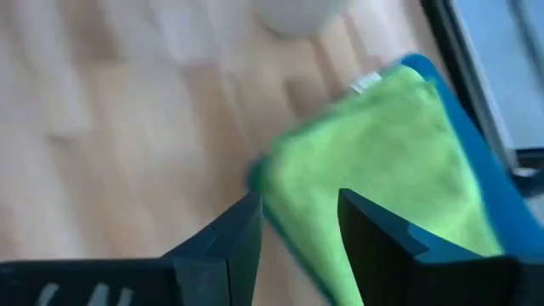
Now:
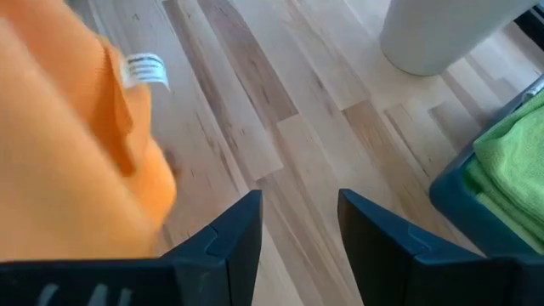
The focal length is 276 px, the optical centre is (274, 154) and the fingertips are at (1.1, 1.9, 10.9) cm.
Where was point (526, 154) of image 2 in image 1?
[326, 160]
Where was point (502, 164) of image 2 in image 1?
[286, 169]
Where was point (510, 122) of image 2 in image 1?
[320, 121]
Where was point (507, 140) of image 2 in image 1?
[303, 143]
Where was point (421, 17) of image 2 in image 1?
out of view
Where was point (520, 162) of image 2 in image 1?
[314, 169]
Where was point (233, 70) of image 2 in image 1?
out of view
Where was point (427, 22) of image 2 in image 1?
out of view
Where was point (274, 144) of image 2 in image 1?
[81, 92]
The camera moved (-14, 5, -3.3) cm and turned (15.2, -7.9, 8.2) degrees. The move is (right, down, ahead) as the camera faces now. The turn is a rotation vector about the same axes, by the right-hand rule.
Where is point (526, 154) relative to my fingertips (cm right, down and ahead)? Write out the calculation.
Match in image 1: (326, 160)
Lens distortion: small
With the camera's turn undone = (326, 160) rotated by (-15.2, 7.9, -8.2) degrees = (376, 226)
Parallax in x = 376 − 526 = -150 px
Pixels from centre = 376 − 274 = 102 px
Depth = (focal length × move right − pixels from centre × move ahead) / parallax = (276 × (-14) − 102 × (-3.3)) / (-150) = (-3864 − (-336.6)) / (-150) = -3527.4 / (-150) = 23.5 cm
Right of the camera ≈ 21.7 cm
Down from the camera ≈ 0.0 cm
From the fingertips = (right, down, depth) − fingertips = (21.7, 0.0, 23.5) − (1.1, 1.9, 10.9) = (20.6, -1.9, 12.6) cm
If I closed now, would that point be between the fingertips? no
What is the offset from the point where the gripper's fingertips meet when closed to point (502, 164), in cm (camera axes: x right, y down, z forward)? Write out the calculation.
Match in image 1: (286, 169)
Lens distortion: small
With the camera's turn undone = (286, 169) rotated by (-15.2, 7.9, -8.2) degrees = (334, 241)
Parallax in x = 334 − 502 = -168 px
Pixels from centre = 334 − 274 = 60 px
Depth = (focal length × move right − pixels from centre × move ahead) / parallax = (276 × (-14) − 60 × (-3.3)) / (-168) = (-3864 − (-198)) / (-168) = -3666 / (-168) = 21.8 cm
Right of the camera ≈ 18.3 cm
Down from the camera ≈ 0.8 cm
From the fingertips = (right, down, depth) − fingertips = (18.3, 0.8, 21.8) − (1.1, 1.9, 10.9) = (17.2, -1.1, 10.9) cm
If I closed now, would that point be between the fingertips? no
